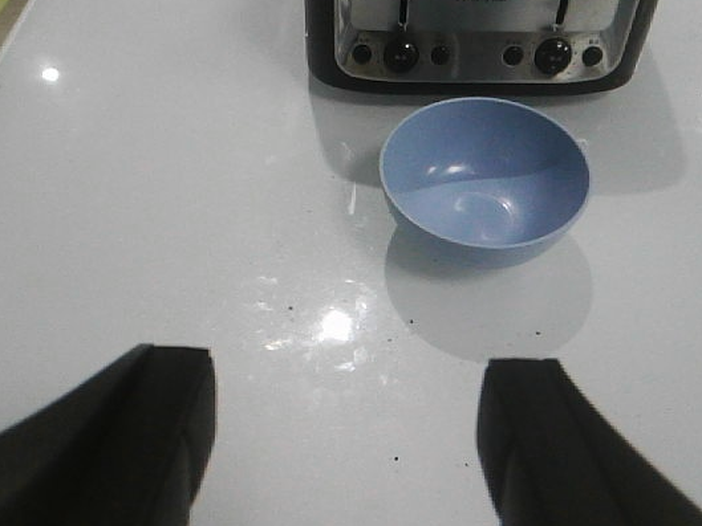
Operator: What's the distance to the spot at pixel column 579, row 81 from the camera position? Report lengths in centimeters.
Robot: 50.4 cm
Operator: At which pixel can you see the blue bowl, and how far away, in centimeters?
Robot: column 486, row 182, 47.7 cm
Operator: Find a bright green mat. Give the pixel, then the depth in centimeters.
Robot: can't see any bright green mat
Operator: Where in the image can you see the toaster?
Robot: column 483, row 20
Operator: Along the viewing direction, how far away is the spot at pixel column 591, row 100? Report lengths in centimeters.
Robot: 53.6 cm
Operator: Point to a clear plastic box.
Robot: no clear plastic box visible
